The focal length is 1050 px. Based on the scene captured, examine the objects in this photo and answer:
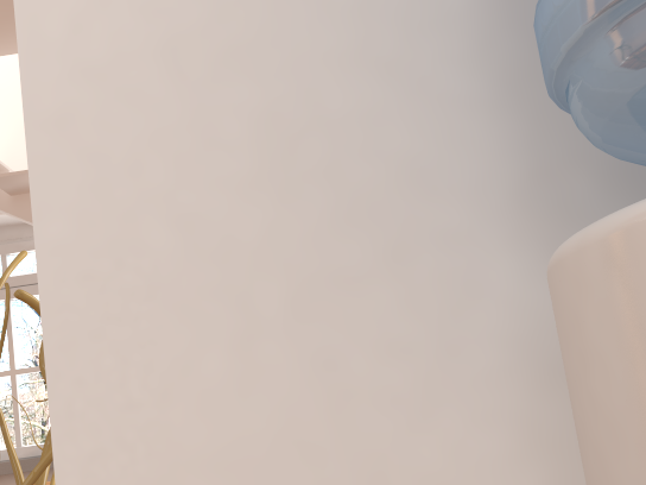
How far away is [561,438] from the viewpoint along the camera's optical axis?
770 millimetres

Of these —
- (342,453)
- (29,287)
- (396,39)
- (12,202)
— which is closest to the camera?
(342,453)

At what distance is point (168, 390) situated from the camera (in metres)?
0.79

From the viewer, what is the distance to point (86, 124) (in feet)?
2.72

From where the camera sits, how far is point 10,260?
31.3 feet

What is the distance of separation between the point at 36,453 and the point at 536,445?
7158 mm

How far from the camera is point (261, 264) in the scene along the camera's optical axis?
80 cm

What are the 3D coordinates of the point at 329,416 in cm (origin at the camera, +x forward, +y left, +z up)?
(78, 0, -13)

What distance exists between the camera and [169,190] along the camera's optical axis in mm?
815

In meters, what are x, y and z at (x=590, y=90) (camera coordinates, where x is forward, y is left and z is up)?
(0.54, -0.14, 0.08)

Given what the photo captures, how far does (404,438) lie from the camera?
77cm

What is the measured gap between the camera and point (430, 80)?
82 centimetres

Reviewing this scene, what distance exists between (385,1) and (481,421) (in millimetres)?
334

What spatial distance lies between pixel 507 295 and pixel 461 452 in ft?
0.40

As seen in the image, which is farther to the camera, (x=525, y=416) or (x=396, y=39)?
(x=396, y=39)

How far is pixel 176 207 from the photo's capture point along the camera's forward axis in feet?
2.67

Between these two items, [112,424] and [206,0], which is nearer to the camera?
[112,424]

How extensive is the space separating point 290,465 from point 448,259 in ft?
0.63

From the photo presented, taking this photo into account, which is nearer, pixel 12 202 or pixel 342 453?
pixel 342 453

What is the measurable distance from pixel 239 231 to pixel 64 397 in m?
0.18

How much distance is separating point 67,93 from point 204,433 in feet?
0.95

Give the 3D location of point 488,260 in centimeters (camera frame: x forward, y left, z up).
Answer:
(80, -12, -1)

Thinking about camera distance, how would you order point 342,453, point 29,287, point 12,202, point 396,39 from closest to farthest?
point 342,453 → point 396,39 → point 12,202 → point 29,287
